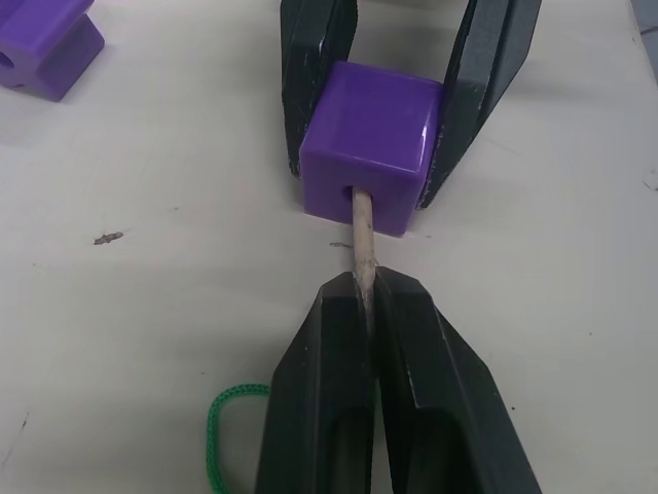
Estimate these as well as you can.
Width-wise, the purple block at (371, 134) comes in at 2.8 centimetres.
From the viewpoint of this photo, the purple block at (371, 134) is 9.1 centimetres away.
